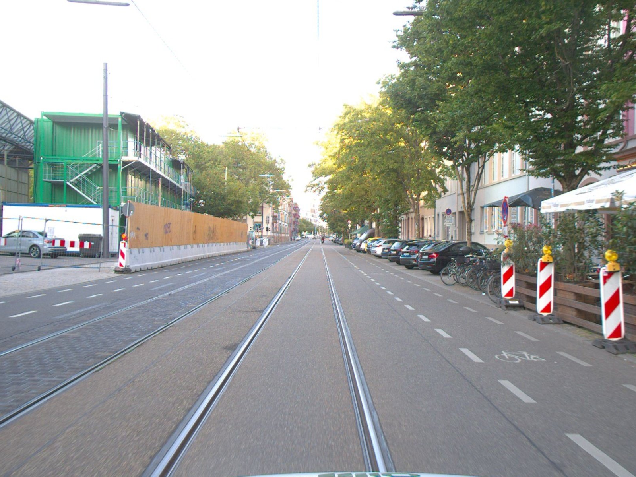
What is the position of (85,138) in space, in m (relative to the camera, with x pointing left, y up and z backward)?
(15.57, 6.36, -43.45)

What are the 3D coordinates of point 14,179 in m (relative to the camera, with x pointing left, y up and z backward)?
(24.02, 4.45, -51.45)

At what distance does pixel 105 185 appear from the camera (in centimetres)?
3805

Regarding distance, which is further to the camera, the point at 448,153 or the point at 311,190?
the point at 311,190

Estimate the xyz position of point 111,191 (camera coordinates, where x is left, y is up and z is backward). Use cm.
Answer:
(1387, 299, -4364)

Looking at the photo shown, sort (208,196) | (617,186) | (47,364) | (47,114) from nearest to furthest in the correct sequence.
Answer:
(47,364) < (617,186) < (47,114) < (208,196)

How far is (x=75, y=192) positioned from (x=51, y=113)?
523 cm

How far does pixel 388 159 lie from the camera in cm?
3982

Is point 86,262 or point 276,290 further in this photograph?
point 86,262

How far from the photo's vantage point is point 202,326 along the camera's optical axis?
36.2ft

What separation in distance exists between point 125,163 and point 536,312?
112 feet

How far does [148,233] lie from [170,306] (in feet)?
59.0

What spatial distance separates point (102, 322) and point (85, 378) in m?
4.71

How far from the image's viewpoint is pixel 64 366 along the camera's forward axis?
25.5 ft

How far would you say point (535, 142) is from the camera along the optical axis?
1567 cm

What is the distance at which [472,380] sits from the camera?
7189mm

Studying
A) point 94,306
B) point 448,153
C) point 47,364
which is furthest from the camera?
point 448,153

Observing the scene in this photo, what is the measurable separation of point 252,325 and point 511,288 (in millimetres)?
6829

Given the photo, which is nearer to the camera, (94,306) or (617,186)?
(617,186)

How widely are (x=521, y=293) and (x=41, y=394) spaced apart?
1134 cm

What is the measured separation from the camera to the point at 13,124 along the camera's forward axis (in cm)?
4326

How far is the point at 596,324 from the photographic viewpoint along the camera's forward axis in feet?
37.6

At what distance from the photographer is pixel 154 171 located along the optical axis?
48.5 metres
